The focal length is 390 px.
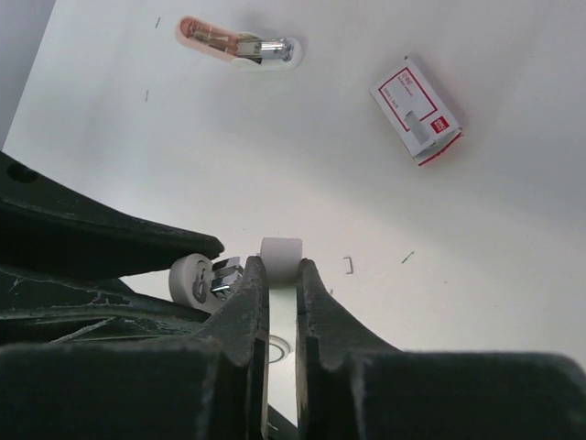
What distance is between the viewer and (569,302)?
247 millimetres

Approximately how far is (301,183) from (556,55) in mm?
204

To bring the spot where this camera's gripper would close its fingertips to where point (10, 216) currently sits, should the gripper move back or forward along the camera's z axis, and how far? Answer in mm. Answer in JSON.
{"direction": "back", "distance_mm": 18}

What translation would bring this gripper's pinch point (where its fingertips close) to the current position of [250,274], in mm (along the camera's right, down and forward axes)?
(-10, 0, -27)

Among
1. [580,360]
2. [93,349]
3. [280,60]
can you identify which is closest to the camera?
[93,349]

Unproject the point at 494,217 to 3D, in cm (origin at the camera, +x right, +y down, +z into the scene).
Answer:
(13.9, -0.2, 27.1)

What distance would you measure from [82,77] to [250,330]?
0.54m

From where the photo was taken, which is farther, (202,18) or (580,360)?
(202,18)

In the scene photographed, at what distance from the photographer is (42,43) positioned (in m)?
0.56

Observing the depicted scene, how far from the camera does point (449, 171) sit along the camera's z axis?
28.8 centimetres

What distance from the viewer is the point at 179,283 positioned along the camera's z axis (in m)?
0.15

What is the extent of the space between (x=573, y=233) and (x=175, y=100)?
1.242ft

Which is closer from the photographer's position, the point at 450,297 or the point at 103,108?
the point at 450,297

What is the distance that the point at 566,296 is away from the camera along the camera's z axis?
0.25 metres

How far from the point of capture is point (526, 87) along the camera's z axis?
27.0cm

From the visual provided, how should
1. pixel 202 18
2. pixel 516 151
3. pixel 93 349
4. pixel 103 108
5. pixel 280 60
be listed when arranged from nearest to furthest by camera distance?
pixel 93 349 → pixel 516 151 → pixel 280 60 → pixel 202 18 → pixel 103 108

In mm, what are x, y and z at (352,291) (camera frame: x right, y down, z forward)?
(47, 57, 313)

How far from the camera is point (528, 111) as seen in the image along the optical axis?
268mm

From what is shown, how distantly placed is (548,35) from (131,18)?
0.44 meters

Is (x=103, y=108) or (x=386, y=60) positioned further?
(x=103, y=108)

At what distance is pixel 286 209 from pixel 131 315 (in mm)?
215

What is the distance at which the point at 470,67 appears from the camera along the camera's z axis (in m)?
0.29

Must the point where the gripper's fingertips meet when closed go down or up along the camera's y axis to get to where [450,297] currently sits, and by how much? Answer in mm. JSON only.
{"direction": "down", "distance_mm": 38}

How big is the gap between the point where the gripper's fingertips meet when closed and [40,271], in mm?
87

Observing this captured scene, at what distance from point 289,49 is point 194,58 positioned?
0.12 m

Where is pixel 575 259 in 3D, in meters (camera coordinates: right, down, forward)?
(0.178, 0.025, 0.248)

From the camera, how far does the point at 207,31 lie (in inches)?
13.79
